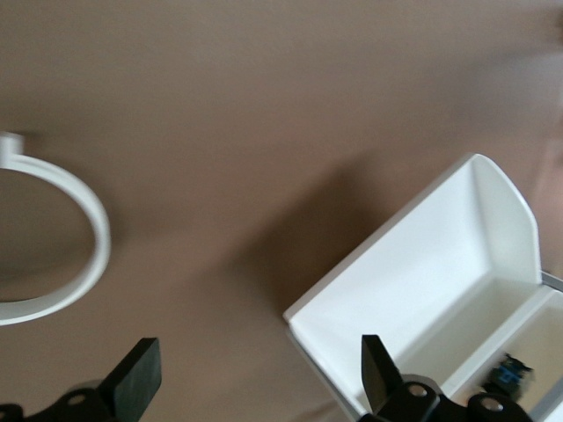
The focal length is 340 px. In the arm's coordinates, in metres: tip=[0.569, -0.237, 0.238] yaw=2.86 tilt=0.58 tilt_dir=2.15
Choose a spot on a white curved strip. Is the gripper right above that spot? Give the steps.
White curved strip: pixel (14, 312)
Going straight down, the gripper lands at: (170, 185)
Error right in the picture ≈ -0.166 m
Error up in the picture ≈ -0.096 m
Picture right, in the arm's axes = (cos(yaw), sin(yaw)) = (cos(2.86), sin(2.86)) = (-0.961, 0.278)
Picture up, in the arm's axes = (-sin(yaw), cos(yaw)) = (-0.278, -0.961)
Move = error right × picture right + error up × picture up = -0.166 × (-0.961, 0.278) + (-0.096) × (-0.278, -0.961) = (0.186, 0.046) m
Target = tip + move = (0.569, -0.237) + (0.186, 0.046) = (0.755, -0.191) m
Distance to move = √(0.186² + 0.046²) = 0.192 m
Lined up (within 0.02 m)? 0.192 ≥ 0.02, so no
